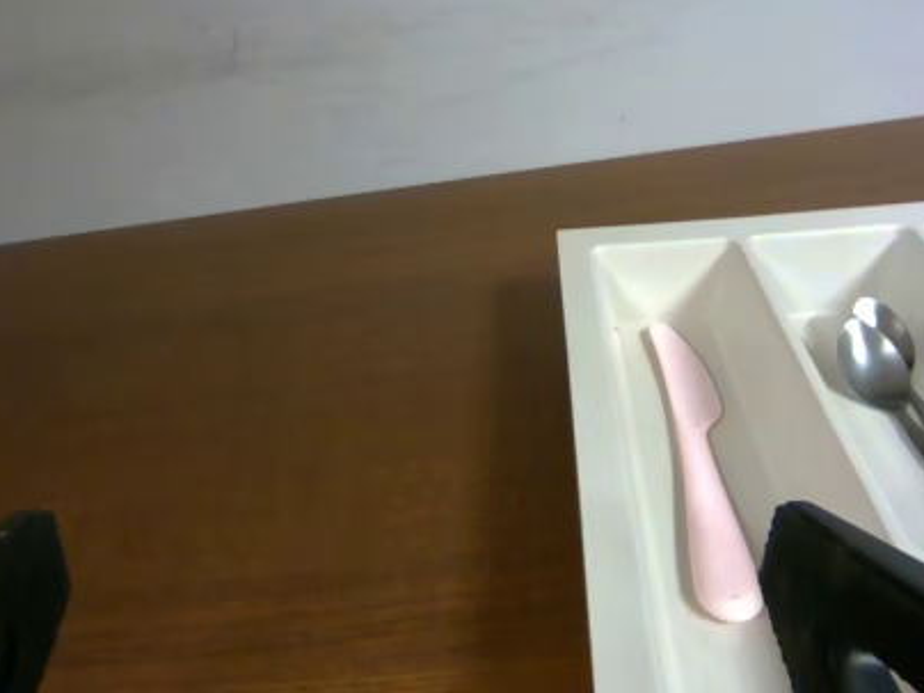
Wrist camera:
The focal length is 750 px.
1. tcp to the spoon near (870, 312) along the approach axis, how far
Around 242 millimetres forward.
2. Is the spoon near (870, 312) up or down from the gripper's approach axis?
In the end effector's frame, the vertical direction toward the spoon near (870, 312) is down.
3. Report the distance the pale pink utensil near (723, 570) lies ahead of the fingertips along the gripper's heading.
Something like 128 millimetres.
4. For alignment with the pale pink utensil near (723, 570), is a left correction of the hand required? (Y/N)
N
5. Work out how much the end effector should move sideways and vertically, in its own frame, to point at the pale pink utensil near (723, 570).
The gripper should go 114 millimetres right and 143 millimetres down.
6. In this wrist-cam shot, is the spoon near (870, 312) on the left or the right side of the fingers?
Right, I think.
